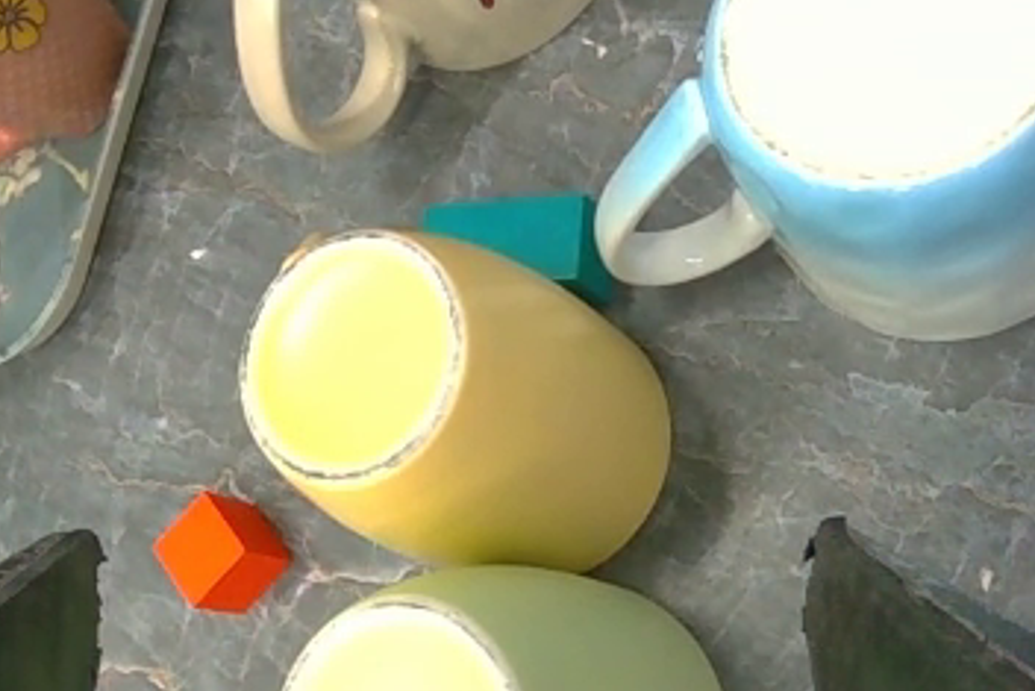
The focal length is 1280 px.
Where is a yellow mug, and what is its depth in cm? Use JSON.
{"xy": [457, 407], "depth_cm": 26.2}
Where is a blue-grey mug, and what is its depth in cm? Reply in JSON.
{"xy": [907, 98], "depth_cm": 24.4}
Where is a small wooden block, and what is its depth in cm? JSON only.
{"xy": [536, 230], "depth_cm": 34.7}
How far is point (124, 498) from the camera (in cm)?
42.5
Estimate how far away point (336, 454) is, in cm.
26.9
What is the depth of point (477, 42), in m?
0.381
